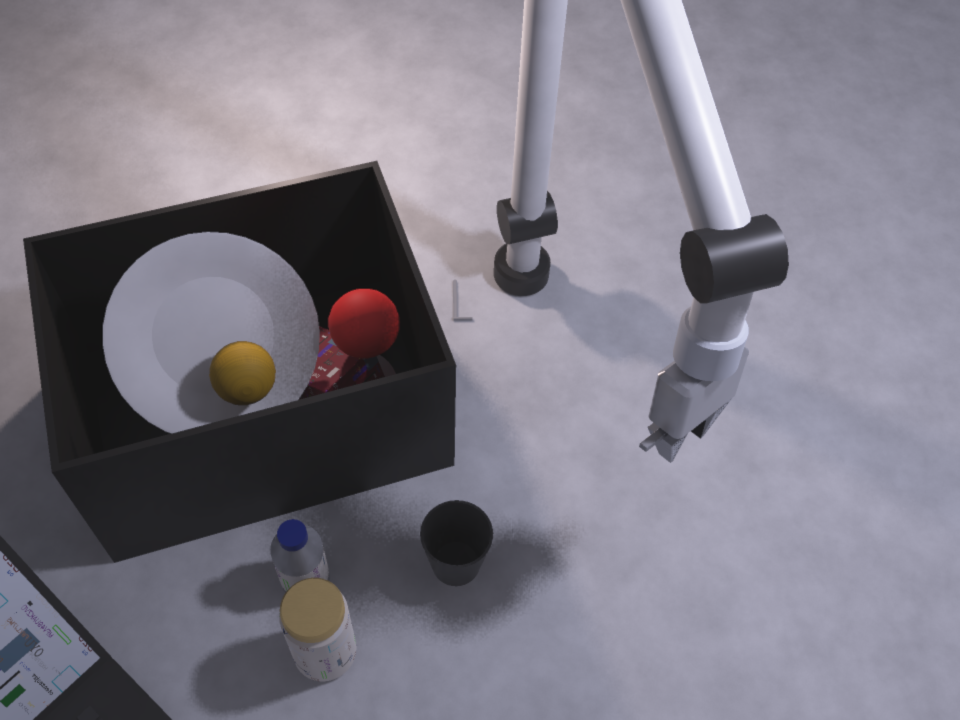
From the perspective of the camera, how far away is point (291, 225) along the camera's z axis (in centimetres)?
123.1

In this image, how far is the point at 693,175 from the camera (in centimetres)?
78.1

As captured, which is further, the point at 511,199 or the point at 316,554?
the point at 511,199

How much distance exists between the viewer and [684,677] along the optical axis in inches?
43.18

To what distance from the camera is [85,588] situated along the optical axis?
1.13 meters

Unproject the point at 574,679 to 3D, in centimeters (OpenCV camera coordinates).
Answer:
(10.0, 34.0, 109.2)

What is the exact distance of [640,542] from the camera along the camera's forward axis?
3.875 feet

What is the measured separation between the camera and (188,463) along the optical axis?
1032mm

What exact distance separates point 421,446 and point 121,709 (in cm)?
41.3

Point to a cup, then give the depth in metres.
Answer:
(456, 540), 1.169 metres

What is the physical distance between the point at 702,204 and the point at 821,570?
573 millimetres

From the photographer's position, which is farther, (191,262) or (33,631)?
(191,262)

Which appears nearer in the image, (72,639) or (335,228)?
(72,639)

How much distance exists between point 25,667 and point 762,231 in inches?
31.90

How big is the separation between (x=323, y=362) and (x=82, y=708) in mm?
435

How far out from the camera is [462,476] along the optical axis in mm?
1222

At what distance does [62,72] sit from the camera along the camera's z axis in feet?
5.21

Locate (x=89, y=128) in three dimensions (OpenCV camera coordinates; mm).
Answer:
(-579, -343, 1522)

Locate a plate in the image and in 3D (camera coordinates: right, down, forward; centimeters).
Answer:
(201, 318), at (-30.3, -4.5, 111.7)
